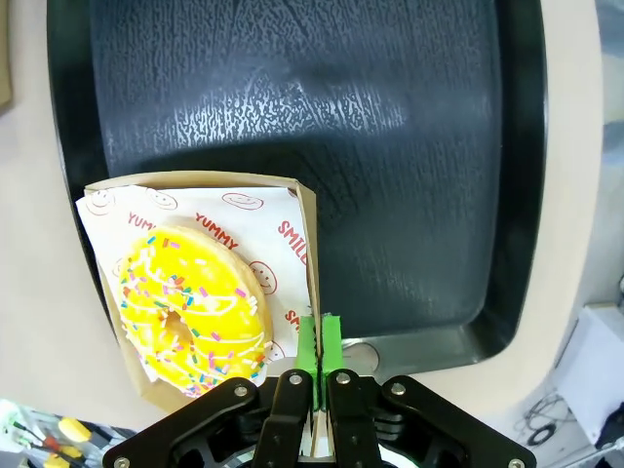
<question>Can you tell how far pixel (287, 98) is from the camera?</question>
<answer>The depth is 184 mm.</answer>
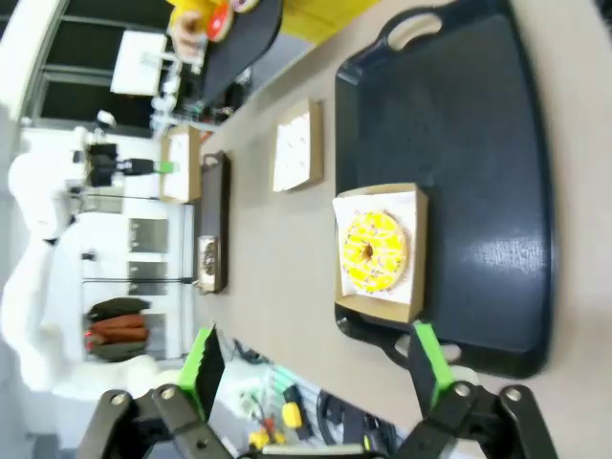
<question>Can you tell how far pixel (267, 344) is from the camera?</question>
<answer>The depth is 685 mm.</answer>
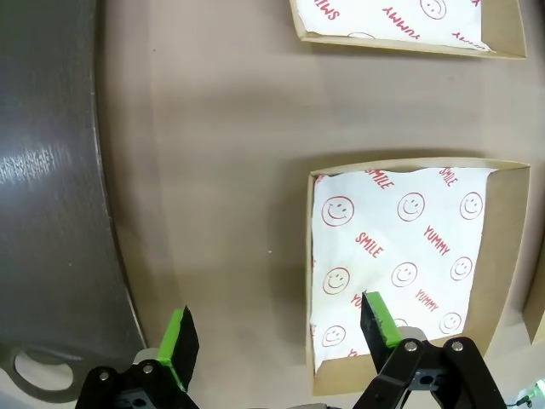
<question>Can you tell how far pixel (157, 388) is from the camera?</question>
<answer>The depth is 81 mm.</answer>
